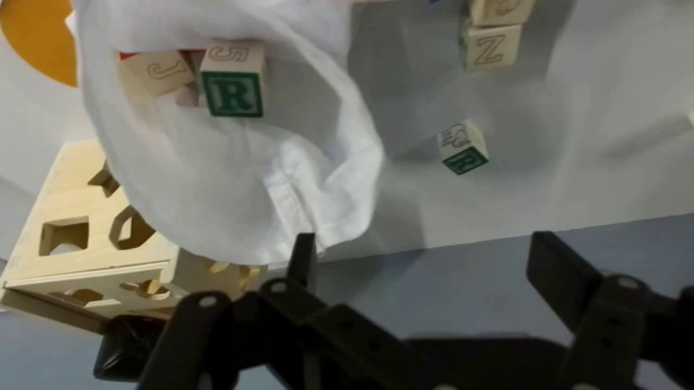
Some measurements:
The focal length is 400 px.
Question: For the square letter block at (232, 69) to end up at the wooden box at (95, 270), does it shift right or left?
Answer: Left

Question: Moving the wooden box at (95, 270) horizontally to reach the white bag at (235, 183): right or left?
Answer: Right

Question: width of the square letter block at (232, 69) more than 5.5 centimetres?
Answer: No

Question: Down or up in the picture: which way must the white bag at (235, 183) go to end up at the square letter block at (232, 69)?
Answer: Up

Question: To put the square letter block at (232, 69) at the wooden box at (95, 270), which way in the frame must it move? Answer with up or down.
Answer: Down

